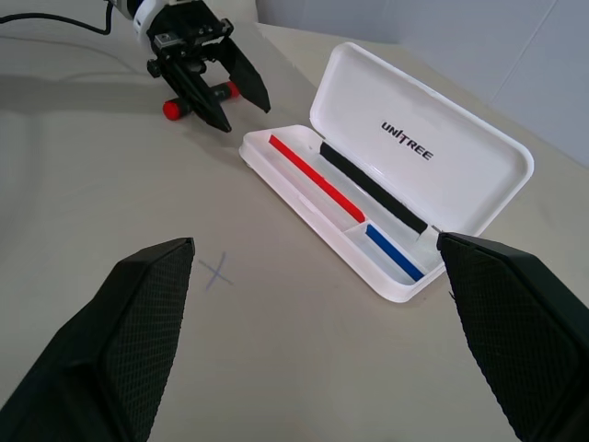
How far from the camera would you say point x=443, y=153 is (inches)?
The depth is 11.5 inches.

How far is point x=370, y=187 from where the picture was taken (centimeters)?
It's about 34.0 centimeters away.

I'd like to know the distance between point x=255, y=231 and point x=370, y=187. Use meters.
Straight line: 0.124 meters.

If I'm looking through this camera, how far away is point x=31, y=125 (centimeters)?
Roughly 29.5 centimeters.

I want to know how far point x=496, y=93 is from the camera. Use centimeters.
Approximately 70.9 centimeters.

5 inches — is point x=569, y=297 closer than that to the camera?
yep

